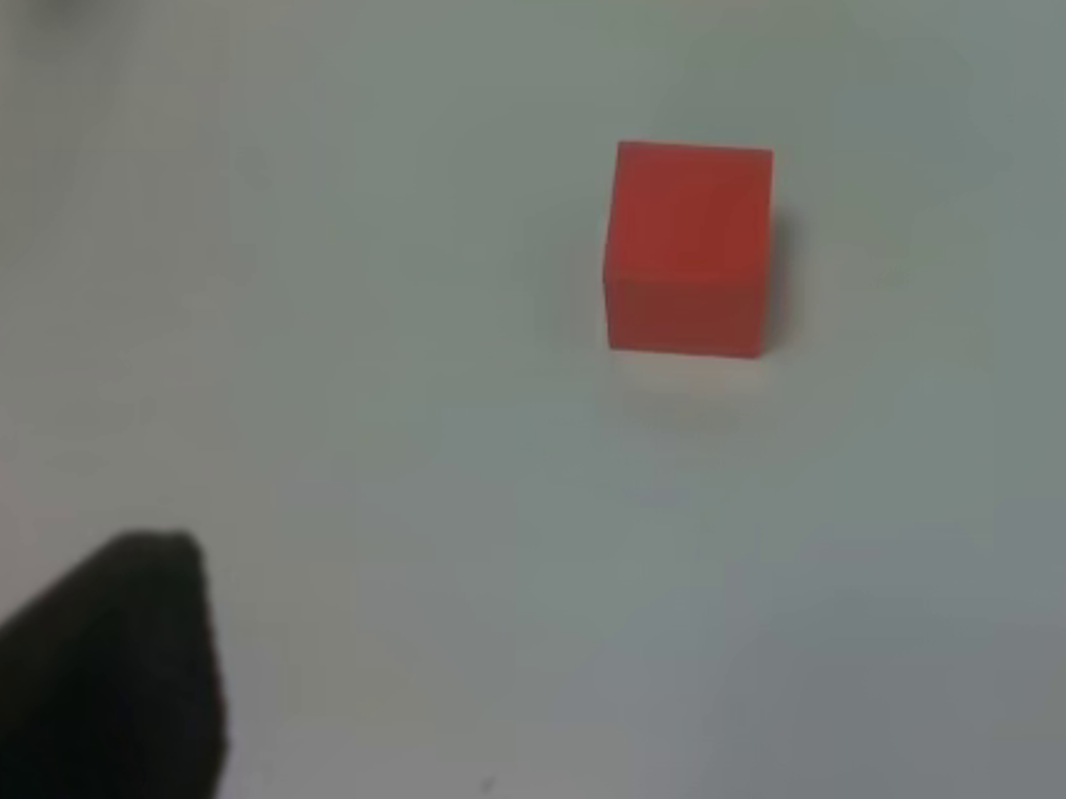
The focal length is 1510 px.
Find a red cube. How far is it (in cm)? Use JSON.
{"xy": [688, 217], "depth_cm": 37.2}
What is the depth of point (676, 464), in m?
0.380
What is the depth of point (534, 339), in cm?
40.1
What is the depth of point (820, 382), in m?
0.394
